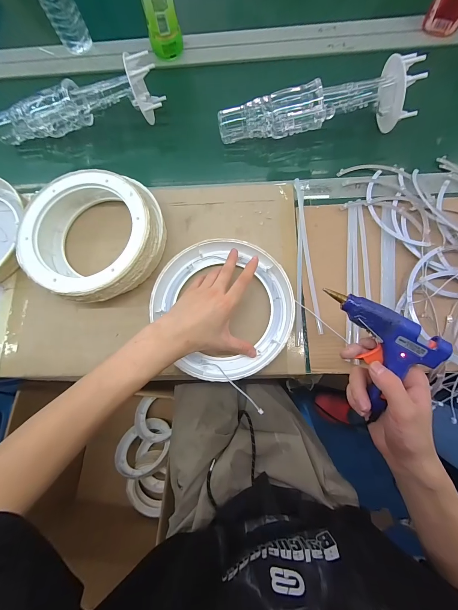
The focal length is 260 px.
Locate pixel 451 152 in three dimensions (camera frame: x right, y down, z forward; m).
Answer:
(0.711, -0.490, 0.829)

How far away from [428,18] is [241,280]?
0.679 metres

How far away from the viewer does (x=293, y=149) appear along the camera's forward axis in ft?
1.708

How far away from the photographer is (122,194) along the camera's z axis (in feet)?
1.321

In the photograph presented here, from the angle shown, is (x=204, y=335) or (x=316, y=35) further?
(x=316, y=35)

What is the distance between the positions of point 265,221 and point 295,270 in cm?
10.3

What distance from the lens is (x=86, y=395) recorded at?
0.273 m

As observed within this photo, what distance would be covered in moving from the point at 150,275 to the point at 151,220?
0.092 meters

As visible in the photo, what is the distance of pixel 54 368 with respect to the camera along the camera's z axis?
427 mm

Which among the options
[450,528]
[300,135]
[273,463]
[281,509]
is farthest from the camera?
[300,135]

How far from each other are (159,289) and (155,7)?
1.740 feet

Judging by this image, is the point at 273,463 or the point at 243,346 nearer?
the point at 243,346

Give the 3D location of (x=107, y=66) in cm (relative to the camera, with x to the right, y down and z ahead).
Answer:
(-29.5, -58.2, 63.0)

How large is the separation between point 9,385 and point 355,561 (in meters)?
1.211

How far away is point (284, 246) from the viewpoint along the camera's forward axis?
43.7cm

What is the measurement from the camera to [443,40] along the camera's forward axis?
523 mm

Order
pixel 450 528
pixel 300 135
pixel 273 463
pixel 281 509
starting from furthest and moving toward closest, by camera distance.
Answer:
pixel 300 135
pixel 273 463
pixel 281 509
pixel 450 528

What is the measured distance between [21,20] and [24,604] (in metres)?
1.444

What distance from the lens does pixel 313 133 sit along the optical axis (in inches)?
20.25

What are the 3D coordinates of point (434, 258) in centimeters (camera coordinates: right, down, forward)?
(32.0, -7.3, 40.4)

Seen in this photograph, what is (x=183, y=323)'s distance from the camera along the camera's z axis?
0.319m

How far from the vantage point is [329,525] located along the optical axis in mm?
357

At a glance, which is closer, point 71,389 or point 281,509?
point 71,389
